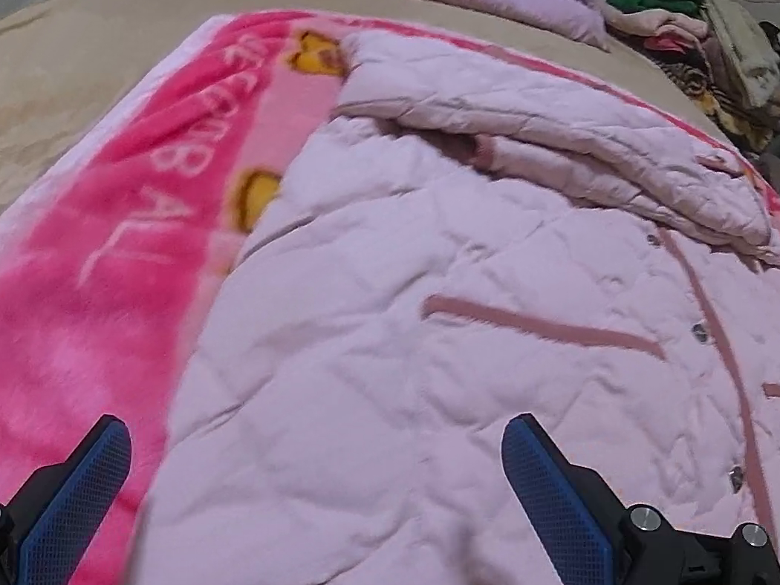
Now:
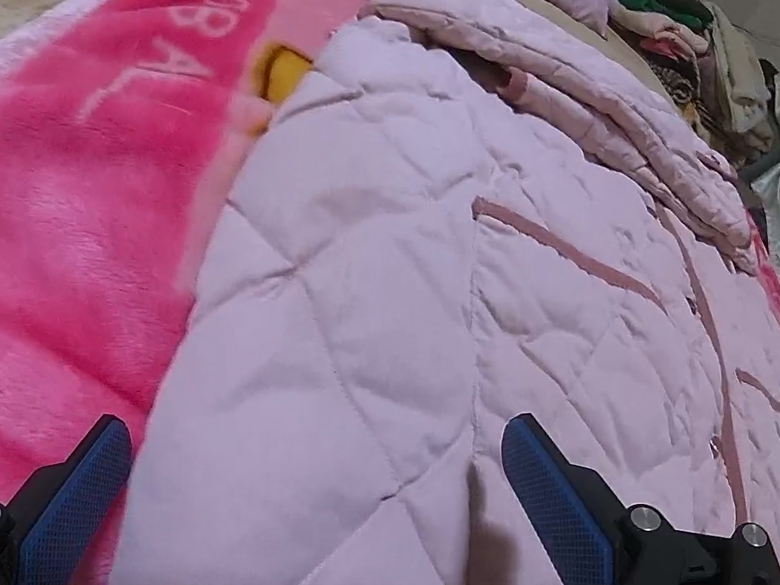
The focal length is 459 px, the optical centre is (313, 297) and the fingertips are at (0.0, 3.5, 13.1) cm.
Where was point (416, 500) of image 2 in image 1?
out of view
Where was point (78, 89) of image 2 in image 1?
[79, 251]
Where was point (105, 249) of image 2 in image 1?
[109, 394]
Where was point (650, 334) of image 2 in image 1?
[631, 388]
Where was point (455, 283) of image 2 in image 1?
[393, 392]
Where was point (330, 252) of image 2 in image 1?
[270, 386]
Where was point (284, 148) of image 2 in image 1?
[241, 290]
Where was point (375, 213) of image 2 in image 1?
[315, 341]
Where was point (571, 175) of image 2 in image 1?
[551, 233]
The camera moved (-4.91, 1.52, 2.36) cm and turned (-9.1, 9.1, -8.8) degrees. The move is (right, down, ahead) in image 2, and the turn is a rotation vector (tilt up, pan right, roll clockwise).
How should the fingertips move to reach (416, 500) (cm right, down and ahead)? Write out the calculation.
Match in image 1: out of view, so can't triangulate
Depth by eye ≈ 10.8 cm
Right of the camera ≈ 2.7 cm
Down from the camera ≈ 5.2 cm
Offset = (right, down, depth) - fingertips = (2.7, 5.2, 10.8) - (0.0, 3.5, 13.1) = (2.7, 1.7, -2.3) cm
Between the fingers? maybe
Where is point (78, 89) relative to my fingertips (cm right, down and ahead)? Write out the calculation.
Match in image 1: (79, 251)
Lens distortion: too large to triangulate
Depth by eye ≈ 18.7 cm
Right of the camera ≈ -11.5 cm
Down from the camera ≈ -10.2 cm
Offset = (right, down, depth) - fingertips = (-11.5, -10.2, 18.7) - (0.0, 3.5, 13.1) = (-11.5, -13.7, 5.6) cm
Between the fingers? no
